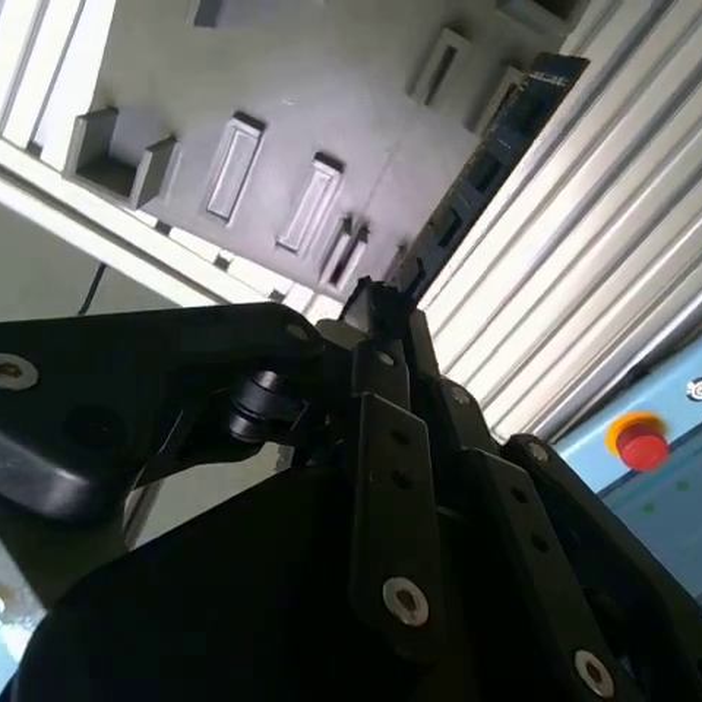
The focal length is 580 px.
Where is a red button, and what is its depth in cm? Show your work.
Location: (641, 443)
Endpoints: (631, 424), (653, 469)
Apparent span = √((653 - 631)² + (469 - 424)²) = 50 px
True span ≈ 3.1 cm
Distance = focal length · true span / apparent span = 580 · 3.1 / 50 = 36.0 cm
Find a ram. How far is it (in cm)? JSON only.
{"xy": [487, 163], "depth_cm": 14.5}
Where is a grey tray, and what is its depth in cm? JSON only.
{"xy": [269, 88], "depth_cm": 30.0}
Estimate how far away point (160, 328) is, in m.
0.092
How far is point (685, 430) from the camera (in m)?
0.369
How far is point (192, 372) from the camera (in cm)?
9.0
